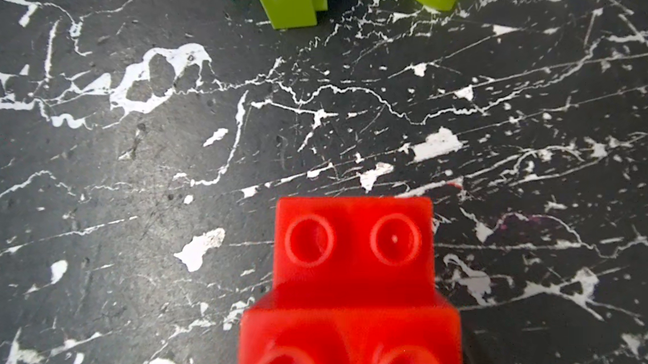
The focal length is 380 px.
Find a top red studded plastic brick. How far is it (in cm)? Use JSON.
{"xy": [362, 241], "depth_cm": 7.4}
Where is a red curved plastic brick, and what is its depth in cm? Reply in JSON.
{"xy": [350, 350], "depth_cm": 5.6}
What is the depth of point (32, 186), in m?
0.153
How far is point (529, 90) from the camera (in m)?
0.164
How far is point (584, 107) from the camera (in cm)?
16.3
